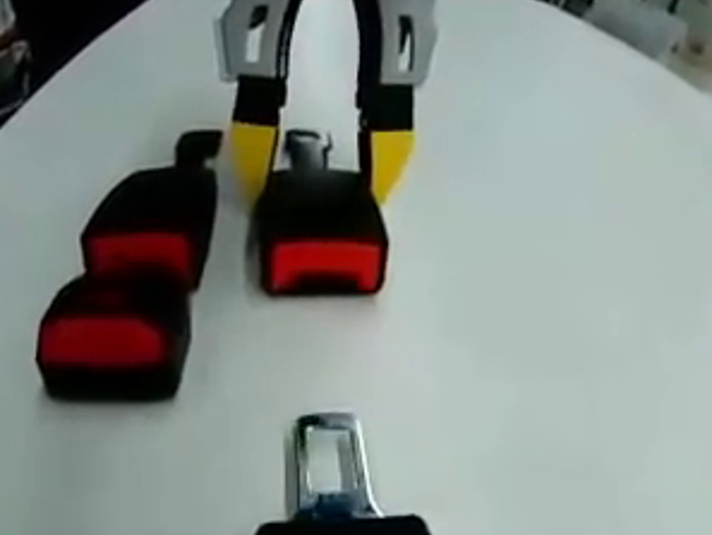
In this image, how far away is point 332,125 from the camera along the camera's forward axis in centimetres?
35.5

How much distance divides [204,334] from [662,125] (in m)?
0.62

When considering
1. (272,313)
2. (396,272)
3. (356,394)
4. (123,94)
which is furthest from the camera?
(123,94)

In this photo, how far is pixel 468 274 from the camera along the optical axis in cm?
24.1

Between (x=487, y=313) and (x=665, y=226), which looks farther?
(x=665, y=226)

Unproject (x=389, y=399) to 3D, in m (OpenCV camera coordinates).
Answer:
(0.012, 0.047, 0.179)

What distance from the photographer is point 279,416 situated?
16.8cm

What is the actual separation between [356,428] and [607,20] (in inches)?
66.27

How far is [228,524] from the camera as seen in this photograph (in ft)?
0.44

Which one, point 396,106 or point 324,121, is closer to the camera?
point 396,106

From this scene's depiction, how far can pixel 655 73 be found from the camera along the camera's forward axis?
912 millimetres

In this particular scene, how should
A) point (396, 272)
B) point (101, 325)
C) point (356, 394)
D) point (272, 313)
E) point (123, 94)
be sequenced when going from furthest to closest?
1. point (123, 94)
2. point (396, 272)
3. point (272, 313)
4. point (356, 394)
5. point (101, 325)

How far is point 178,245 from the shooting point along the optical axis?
19.2 centimetres

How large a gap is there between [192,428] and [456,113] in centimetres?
33.9

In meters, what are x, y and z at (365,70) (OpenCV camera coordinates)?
(0.005, -0.098, 0.239)

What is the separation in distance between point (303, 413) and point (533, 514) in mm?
88

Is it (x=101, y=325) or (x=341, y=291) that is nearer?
(x=101, y=325)

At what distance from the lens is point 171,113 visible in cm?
35.6

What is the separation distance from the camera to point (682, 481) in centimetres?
16.5

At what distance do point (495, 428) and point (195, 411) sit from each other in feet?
0.35

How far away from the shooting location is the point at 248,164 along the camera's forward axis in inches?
9.42

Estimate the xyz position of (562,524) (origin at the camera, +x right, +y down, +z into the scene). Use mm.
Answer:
(72, 83, 147)

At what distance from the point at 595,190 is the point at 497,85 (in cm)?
20.9
